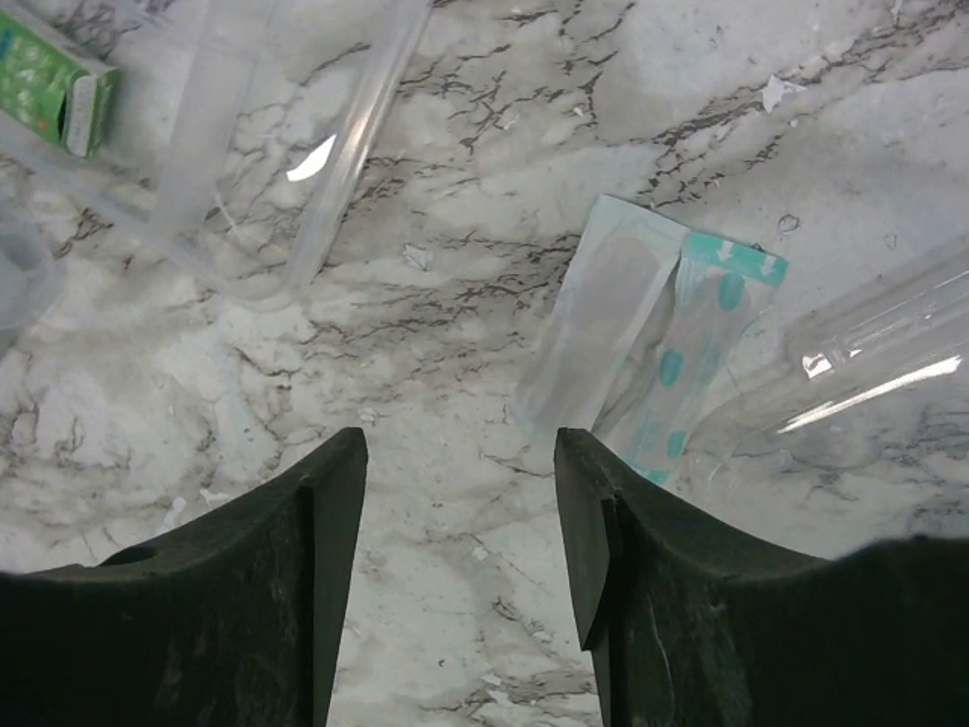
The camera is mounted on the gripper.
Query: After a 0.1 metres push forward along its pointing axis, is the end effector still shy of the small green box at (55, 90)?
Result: Yes.
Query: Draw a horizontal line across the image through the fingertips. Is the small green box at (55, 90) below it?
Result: No.
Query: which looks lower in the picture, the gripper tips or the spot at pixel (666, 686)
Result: The spot at pixel (666, 686).
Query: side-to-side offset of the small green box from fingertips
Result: Left: 0.14 metres.
